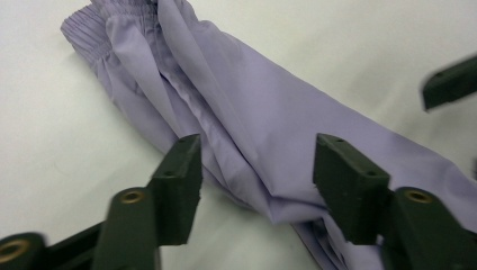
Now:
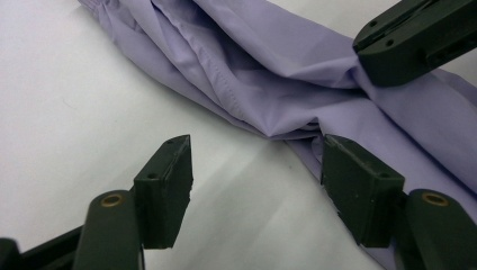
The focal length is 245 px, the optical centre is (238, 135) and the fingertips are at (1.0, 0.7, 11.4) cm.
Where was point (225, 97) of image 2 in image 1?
[233, 182]
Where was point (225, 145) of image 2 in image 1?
[226, 222]
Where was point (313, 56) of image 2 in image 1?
[310, 125]
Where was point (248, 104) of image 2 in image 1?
[255, 190]
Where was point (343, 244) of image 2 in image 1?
out of view
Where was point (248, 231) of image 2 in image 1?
out of view
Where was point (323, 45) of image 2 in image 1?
[326, 120]
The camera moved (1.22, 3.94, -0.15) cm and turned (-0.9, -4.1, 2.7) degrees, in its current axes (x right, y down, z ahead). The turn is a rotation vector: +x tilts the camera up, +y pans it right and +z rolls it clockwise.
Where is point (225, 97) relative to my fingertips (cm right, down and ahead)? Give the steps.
In image 1: (233, 182)
Lens distortion: small
Without the rotation = (233, 182) rotated by (0.9, 4.1, -2.7) degrees = (253, 178)
Shift in y = 178 - 97 = 81 px
Pixels from centre = 178 - 135 = 43 px
Depth = (focal length * move down - pixels from centre * move ahead) / shift = (245 * 3.94 - 43 * (-0.15)) / 81 = (965.3 - (-6.45)) / 81 = 971.75 / 81 = 12.0 cm
Right of the camera = (x - centre x) * depth / focal length = (225 - 238) * 12.0 / 245 = -0.6 cm
Down from the camera = (y - centre y) * depth / focal length = (97 - 135) * 12.0 / 245 = -1.9 cm
From the fingertips = (right, down, depth) - fingertips = (-0.6, -1.9, 12.0) - (1.0, 0.7, 11.4) = (-1.6, -2.6, 0.6) cm
If I closed now, would that point be between the fingertips? no
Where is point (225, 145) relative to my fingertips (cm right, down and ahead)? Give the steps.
In image 1: (226, 222)
Lens distortion: small
Without the rotation = (226, 222) rotated by (0.9, 4.1, -2.7) degrees = (248, 218)
Shift in y = 218 - 145 = 73 px
Pixels from centre = 218 - 135 = 83 px
Depth = (focal length * move down - pixels from centre * move ahead) / shift = (245 * 3.94 - 83 * (-0.15)) / 73 = (965.3 - (-12.45)) / 73 = 977.75 / 73 = 13.4 cm
Right of the camera = (x - centre x) * depth / focal length = (225 - 238) * 13.4 / 245 = -0.7 cm
Down from the camera = (y - centre y) * depth / focal length = (145 - 135) * 13.4 / 245 = 0.5 cm
From the fingertips = (right, down, depth) - fingertips = (-0.7, 0.5, 13.4) - (1.0, 0.7, 11.4) = (-1.7, -0.2, 2.0) cm
If I closed now, would that point be between the fingertips? no
